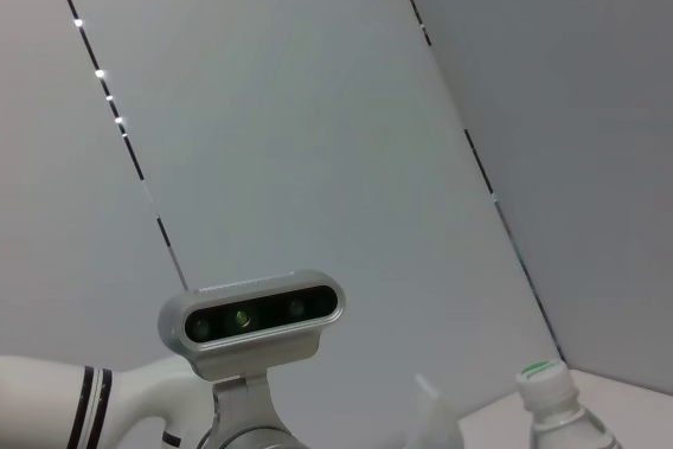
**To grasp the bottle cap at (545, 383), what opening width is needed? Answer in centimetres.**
2.9 cm or so.

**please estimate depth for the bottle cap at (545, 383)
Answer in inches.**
Roughly 16.1 in from the viewpoint.

